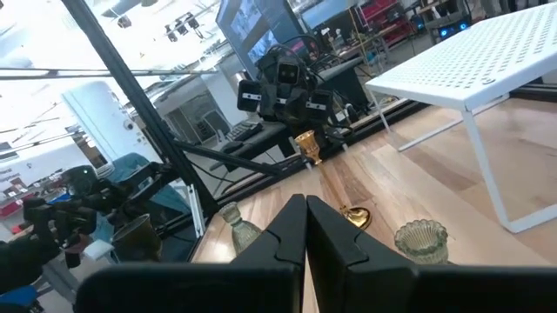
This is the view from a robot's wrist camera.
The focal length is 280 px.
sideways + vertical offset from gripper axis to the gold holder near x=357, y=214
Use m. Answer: 0.113 m to the right / 0.186 m down.
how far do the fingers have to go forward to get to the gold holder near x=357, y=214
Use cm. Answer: 29.4 cm.
